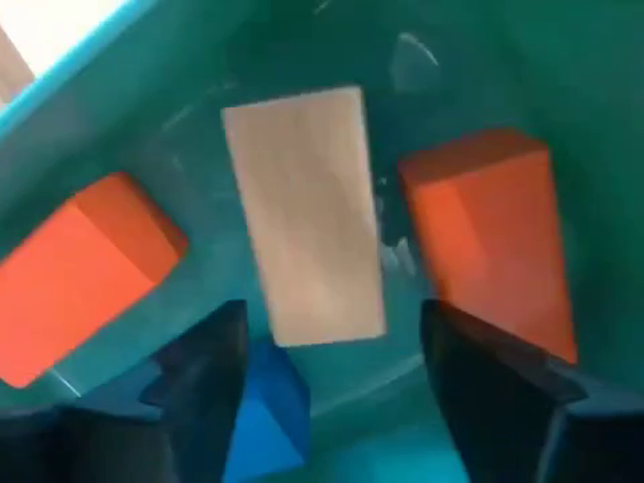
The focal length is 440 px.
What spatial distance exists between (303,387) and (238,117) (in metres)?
0.102

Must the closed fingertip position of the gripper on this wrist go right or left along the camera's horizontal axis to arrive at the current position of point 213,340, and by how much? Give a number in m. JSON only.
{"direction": "left", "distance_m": 0.025}

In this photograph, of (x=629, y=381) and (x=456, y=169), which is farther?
(x=629, y=381)

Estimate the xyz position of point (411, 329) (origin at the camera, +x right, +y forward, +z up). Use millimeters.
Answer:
(29, 146, -29)

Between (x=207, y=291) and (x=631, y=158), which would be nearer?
(x=631, y=158)

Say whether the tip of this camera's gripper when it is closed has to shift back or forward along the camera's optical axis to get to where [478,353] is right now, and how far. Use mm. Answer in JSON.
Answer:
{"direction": "back", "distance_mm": 30}

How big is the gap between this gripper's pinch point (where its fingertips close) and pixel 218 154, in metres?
0.057

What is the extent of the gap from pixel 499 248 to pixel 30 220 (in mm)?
128

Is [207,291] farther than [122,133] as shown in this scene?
Yes

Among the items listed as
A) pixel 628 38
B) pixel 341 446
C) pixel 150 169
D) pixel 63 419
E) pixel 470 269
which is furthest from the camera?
pixel 341 446

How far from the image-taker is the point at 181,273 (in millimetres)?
138

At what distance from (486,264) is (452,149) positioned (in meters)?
0.027

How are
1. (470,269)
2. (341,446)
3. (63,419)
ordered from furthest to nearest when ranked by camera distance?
(341,446), (470,269), (63,419)

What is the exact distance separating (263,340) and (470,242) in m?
0.080

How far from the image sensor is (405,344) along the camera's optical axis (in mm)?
148

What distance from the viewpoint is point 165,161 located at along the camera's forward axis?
0.404 ft

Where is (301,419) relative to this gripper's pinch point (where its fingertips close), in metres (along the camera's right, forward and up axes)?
(-0.012, 0.035, -0.040)

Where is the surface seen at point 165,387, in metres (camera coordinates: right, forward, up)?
(-0.023, 0.063, -0.021)

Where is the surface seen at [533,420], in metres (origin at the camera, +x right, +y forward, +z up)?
(0.030, 0.065, -0.026)

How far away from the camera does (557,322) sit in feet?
0.340

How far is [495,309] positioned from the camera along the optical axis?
102 millimetres

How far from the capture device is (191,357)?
0.240 ft

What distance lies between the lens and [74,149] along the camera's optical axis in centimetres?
9.9

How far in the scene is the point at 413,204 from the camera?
9.4 centimetres

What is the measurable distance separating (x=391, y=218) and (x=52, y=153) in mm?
88

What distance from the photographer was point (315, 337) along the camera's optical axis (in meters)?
0.107
